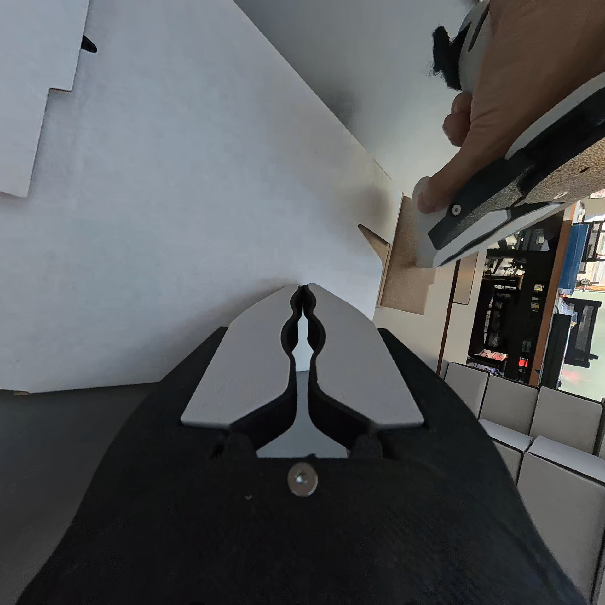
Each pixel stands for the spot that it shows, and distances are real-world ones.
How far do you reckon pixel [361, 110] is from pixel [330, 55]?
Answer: Around 37mm, point to point.
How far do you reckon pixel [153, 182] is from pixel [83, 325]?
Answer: Around 56mm, point to point.
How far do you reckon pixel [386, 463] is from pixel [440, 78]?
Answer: Around 330mm, point to point.
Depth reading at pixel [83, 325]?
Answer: Looks like 86mm.
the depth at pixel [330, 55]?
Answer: About 143mm.
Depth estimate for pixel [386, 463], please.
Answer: Maybe 52mm.
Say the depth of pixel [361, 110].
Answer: Around 169mm.
